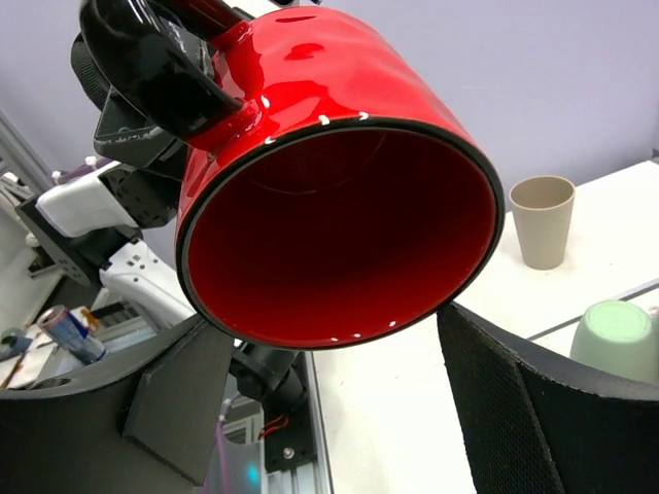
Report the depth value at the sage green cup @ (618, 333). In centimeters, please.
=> The depth is 35.2 centimeters.
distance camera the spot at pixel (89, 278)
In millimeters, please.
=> 490 millimeters from the camera.
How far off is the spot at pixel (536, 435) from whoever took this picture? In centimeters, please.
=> About 7.3 centimeters.
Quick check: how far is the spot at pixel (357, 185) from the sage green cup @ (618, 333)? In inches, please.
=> Straight line: 12.6 inches.
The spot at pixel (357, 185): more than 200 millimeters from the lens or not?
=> no
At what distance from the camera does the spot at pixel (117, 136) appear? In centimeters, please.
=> The spot at pixel (117, 136) sits about 15.9 centimeters away.
